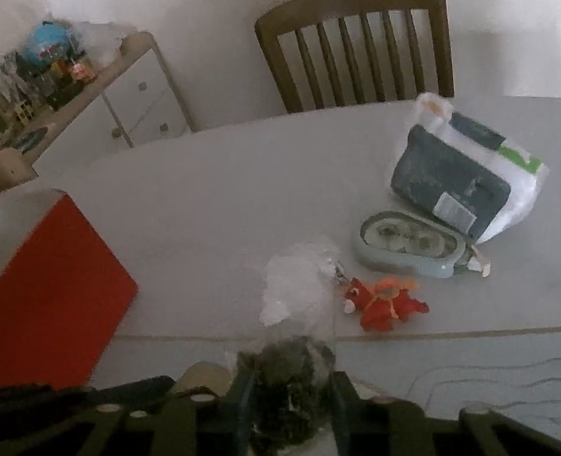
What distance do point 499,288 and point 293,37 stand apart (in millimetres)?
896

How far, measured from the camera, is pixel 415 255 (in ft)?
0.864

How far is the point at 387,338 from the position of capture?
240 mm

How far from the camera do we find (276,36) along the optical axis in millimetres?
947

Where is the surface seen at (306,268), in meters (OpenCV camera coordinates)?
(0.017, 0.026, 0.280)

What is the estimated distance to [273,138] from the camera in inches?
18.06

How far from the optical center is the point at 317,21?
3.045ft

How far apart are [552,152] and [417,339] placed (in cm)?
22.0

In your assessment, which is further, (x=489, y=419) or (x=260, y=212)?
(x=260, y=212)

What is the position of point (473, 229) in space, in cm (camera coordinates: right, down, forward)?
(12.3, -0.1, 25.8)

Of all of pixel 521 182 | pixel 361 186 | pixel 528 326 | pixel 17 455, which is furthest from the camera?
pixel 361 186

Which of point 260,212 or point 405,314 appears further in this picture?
point 260,212

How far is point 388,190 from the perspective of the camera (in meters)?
0.339

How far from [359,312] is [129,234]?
0.834 ft

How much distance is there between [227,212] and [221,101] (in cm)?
91.0

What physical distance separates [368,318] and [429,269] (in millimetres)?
52

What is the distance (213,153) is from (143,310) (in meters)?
0.216

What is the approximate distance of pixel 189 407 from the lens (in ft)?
0.296

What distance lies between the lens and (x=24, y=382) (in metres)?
0.237

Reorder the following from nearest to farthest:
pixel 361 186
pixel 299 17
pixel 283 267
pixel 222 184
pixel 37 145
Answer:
pixel 283 267 → pixel 361 186 → pixel 222 184 → pixel 37 145 → pixel 299 17

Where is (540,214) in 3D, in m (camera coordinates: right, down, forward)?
(0.186, -0.014, 0.271)

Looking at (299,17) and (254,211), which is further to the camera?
(299,17)

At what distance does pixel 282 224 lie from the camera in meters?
0.348
